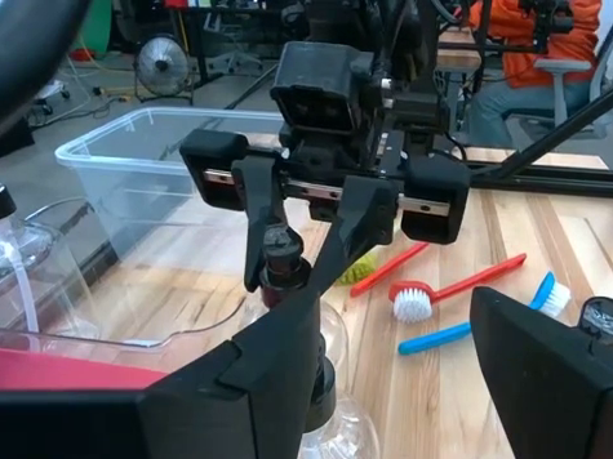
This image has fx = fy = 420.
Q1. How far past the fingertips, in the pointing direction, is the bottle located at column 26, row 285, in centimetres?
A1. about 21.4 cm

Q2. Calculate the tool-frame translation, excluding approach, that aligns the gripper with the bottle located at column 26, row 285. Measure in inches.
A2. left 11.4 in / down 4.0 in

